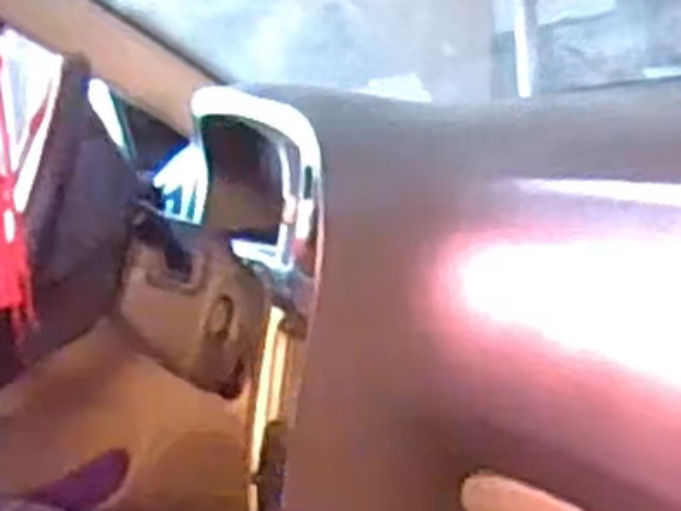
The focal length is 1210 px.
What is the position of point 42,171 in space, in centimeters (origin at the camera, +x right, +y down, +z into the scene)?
(-28.0, -7.9, 113.4)

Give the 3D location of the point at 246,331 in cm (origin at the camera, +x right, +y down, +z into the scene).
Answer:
(-9.2, 7.4, 119.5)

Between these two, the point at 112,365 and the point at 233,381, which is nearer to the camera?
the point at 233,381

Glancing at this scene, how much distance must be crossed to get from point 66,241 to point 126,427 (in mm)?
657

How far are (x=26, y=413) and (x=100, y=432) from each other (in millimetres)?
174

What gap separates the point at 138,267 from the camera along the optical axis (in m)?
1.237

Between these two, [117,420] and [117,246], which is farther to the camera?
[117,420]

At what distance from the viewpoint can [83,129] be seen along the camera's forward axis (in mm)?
1171

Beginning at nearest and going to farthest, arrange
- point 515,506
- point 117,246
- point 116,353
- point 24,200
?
point 515,506
point 24,200
point 117,246
point 116,353

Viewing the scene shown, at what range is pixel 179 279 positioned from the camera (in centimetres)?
124.3

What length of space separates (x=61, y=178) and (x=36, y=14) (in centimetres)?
41.1

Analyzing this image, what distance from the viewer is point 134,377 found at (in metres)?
1.759

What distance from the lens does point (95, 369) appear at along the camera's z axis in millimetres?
1715

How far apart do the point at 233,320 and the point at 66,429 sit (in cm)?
64.1

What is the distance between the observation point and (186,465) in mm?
1851

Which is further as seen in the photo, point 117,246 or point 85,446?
point 85,446

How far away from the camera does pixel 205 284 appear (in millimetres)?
1249

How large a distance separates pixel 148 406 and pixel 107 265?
0.608m

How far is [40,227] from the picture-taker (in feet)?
3.719

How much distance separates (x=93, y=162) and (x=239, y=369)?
9.87 inches

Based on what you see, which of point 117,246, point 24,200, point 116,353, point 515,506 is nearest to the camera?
point 515,506

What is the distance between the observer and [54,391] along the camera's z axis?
5.586ft

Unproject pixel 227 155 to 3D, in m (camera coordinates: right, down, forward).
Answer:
(-0.137, -0.121, 1.471)
